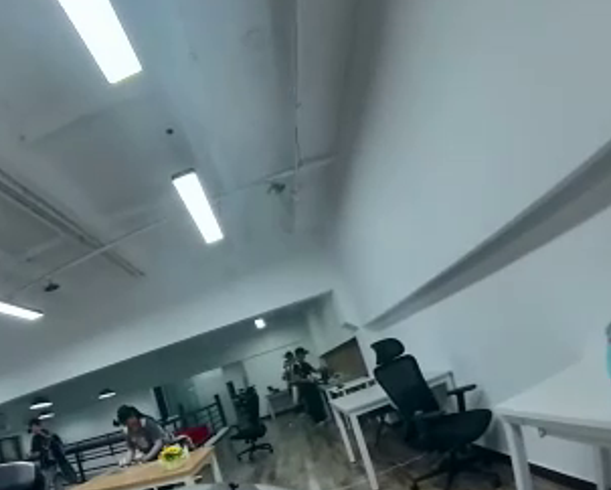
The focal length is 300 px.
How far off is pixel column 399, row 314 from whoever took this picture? about 3.20 metres
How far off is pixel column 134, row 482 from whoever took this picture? about 1.37 metres
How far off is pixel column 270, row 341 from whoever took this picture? about 5.16 metres
